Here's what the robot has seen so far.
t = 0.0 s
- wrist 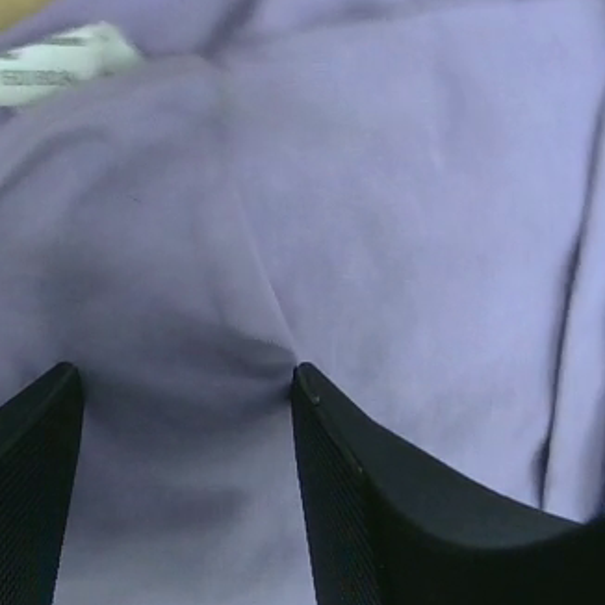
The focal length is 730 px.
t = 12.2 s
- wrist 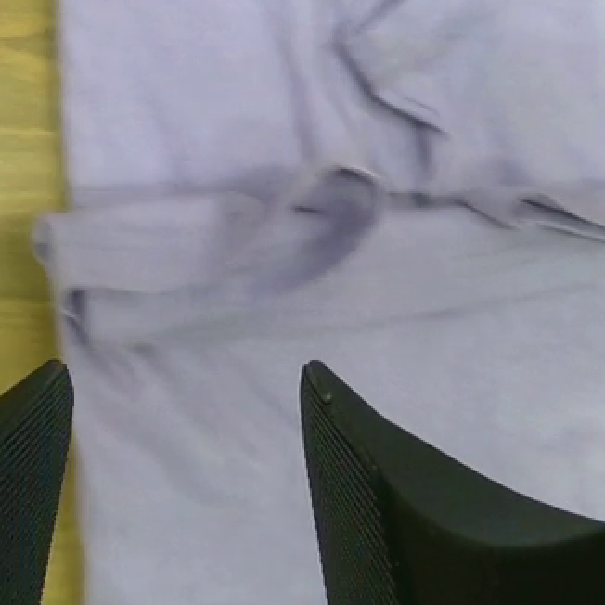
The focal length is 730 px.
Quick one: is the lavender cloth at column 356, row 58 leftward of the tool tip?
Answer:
no
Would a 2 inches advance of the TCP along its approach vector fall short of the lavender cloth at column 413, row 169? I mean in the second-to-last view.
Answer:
no
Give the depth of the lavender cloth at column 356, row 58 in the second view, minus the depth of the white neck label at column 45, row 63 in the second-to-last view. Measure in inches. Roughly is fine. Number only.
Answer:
5
